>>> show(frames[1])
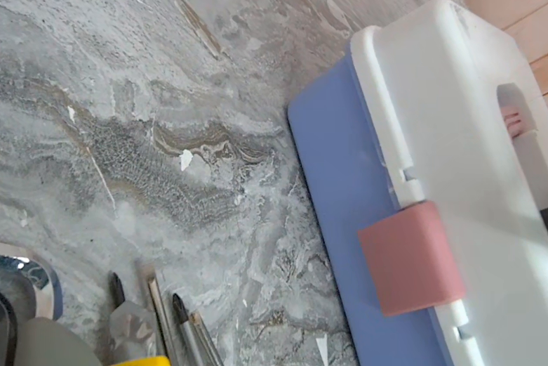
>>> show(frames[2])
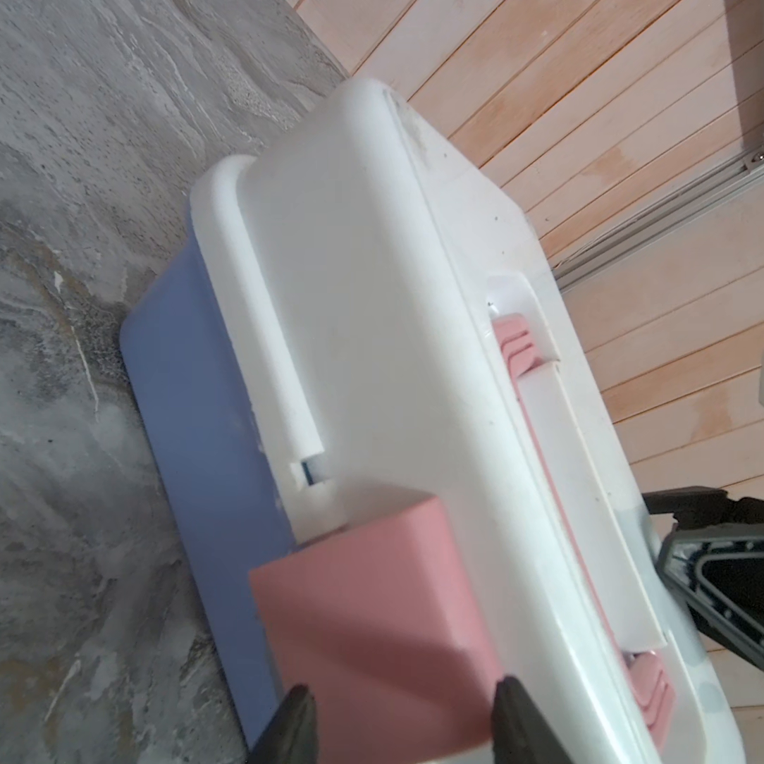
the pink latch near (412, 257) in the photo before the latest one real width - 4.8 centimeters.
